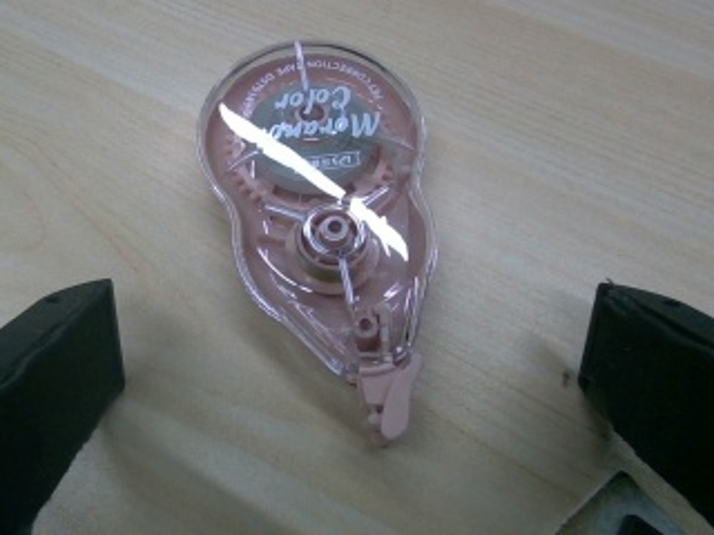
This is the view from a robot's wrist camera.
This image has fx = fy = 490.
Query: Does the pink tape dispenser have a width larger than 2 centimeters? Write 1 for yes and 0 for no.
Result: 1
Query: Could you tell me how long the pink tape dispenser is in the real world?
Result: Approximately 8.8 centimeters.
Query: What's the depth to the pink tape dispenser?
Result: Approximately 10.6 centimeters.
